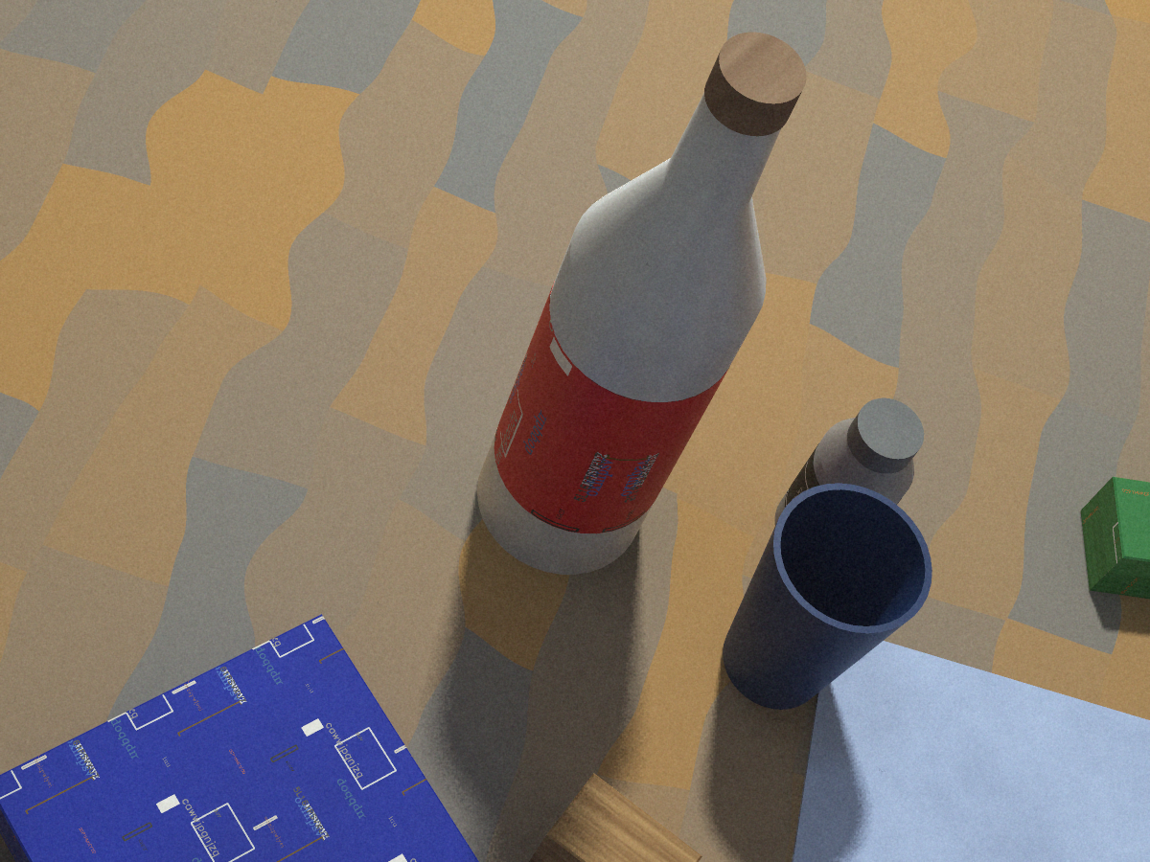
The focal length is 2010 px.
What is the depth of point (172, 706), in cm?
78.6
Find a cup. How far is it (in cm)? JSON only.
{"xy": [840, 578], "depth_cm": 86.4}
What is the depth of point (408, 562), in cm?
87.7
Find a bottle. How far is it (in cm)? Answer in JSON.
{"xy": [640, 328], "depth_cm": 73.1}
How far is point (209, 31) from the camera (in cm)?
99.9
